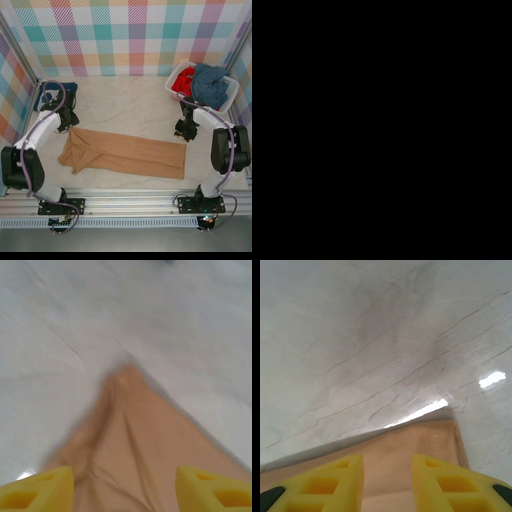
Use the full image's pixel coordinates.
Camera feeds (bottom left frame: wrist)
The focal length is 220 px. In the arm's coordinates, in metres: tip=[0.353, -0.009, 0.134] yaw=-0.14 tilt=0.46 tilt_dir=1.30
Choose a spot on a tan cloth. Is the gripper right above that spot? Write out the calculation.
Tan cloth: at (131, 444)
Going straight down, the gripper lands at: (115, 432)
Error right in the picture ≈ 0.015 m
Error up in the picture ≈ -0.013 m
Picture right, in the arm's axes = (cos(yaw), sin(yaw)) = (cos(-0.14), sin(-0.14)) = (0.990, -0.140)
Picture up, in the arm's axes = (-sin(yaw), cos(yaw)) = (0.140, 0.990)
Move = error right × picture right + error up × picture up = 0.015 × (0.990, -0.140) + (-0.013) × (0.140, 0.990) = (0.013, -0.015) m
Target = tip + move = (0.353, -0.009) + (0.013, -0.015) = (0.366, -0.024) m
Distance to move = √(0.013² + (-0.015)²) = 0.01985 m
Lined up (within 0.02 m)? 0.01985 < 0.02, so yes
